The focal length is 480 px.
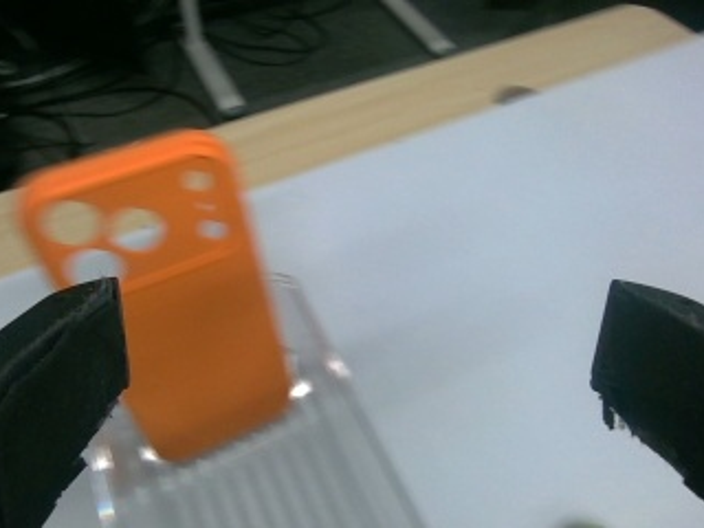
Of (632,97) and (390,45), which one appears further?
(390,45)

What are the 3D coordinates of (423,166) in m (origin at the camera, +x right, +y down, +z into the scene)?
(0.054, -0.075, 0.370)

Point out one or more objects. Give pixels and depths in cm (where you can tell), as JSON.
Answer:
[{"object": "orange phone case", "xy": [181, 320], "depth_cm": 18.7}, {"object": "clear slotted rack", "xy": [269, 489]}]

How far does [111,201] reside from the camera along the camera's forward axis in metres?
0.152

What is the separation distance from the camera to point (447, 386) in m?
0.275

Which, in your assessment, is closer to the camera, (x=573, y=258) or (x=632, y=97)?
(x=573, y=258)

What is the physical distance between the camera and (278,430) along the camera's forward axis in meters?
0.252

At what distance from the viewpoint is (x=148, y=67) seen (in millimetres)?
1455

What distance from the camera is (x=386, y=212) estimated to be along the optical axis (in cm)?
34.2

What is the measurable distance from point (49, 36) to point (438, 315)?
1569 mm

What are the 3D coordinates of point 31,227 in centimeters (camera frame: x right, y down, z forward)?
(-10.3, -1.2, 14.5)

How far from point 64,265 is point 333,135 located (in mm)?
296

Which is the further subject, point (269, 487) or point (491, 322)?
point (491, 322)

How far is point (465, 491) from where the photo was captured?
245 millimetres

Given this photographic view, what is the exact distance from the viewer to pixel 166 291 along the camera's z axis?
0.177 m

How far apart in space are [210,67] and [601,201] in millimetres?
1349

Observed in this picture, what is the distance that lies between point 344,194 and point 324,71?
130.0cm

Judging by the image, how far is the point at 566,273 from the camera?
0.326 metres
